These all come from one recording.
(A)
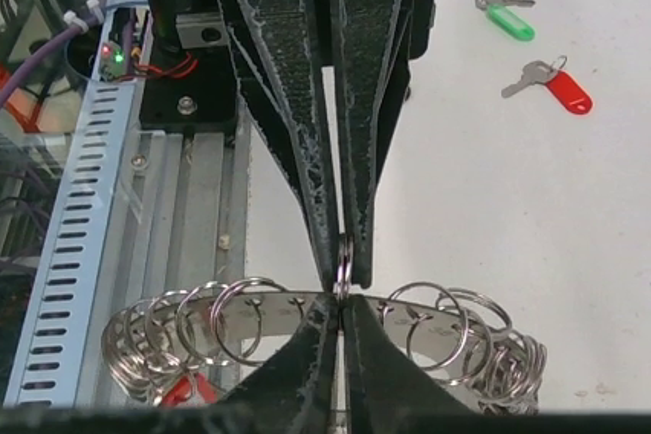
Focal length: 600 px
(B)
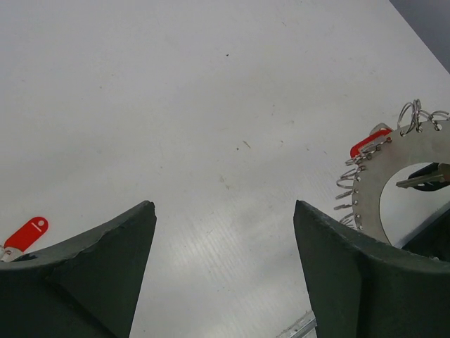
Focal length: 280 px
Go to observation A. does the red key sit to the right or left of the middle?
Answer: Right.
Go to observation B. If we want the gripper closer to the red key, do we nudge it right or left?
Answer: Left.
